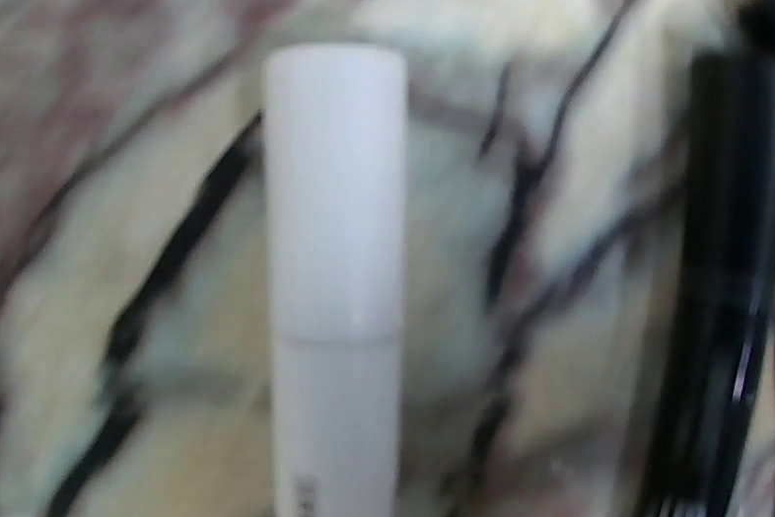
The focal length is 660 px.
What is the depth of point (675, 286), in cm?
8.5
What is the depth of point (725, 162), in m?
0.071
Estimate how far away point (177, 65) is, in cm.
7.9
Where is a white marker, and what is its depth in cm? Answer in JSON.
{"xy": [333, 101], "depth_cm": 6.2}
